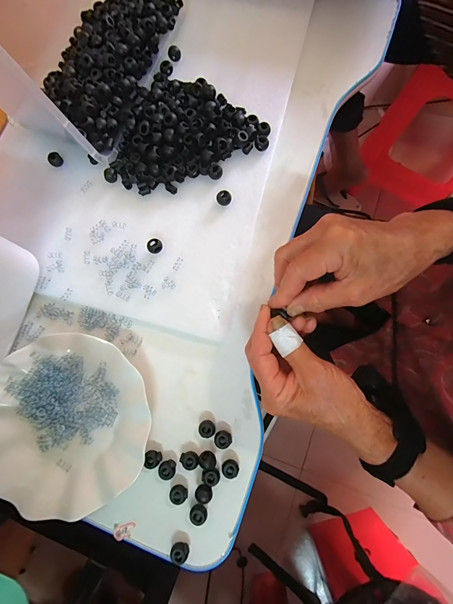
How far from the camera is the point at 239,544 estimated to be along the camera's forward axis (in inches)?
33.78

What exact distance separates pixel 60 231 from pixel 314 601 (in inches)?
44.31

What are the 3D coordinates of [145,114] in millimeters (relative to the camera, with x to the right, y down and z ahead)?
(-104, -241, 386)

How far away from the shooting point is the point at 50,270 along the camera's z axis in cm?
37.2

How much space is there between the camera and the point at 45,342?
1.107ft

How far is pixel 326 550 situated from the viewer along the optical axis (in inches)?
29.95

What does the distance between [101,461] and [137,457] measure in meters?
0.048

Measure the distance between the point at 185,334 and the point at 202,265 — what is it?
0.083m

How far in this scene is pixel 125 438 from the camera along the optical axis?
1.064ft

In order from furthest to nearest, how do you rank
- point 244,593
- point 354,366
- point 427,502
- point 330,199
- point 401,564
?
point 330,199
point 244,593
point 401,564
point 354,366
point 427,502

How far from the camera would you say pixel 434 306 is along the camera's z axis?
1.144 ft

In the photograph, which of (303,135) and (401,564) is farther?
(401,564)

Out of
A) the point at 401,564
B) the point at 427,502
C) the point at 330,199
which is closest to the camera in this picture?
the point at 427,502

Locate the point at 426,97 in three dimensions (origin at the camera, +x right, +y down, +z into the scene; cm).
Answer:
(46.9, -47.8, 70.5)

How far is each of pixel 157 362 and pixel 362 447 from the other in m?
0.224

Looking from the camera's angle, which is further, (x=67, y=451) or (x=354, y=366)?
(x=354, y=366)

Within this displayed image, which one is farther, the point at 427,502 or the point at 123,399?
the point at 123,399

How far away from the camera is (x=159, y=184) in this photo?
383 mm

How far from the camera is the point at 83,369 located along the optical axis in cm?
34.3

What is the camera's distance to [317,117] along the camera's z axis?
1.330 ft

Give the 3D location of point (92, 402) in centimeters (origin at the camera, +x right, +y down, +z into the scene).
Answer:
(-15.0, 11.2, 33.8)

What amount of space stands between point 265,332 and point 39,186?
363 mm

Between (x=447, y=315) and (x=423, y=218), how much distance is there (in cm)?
13.4
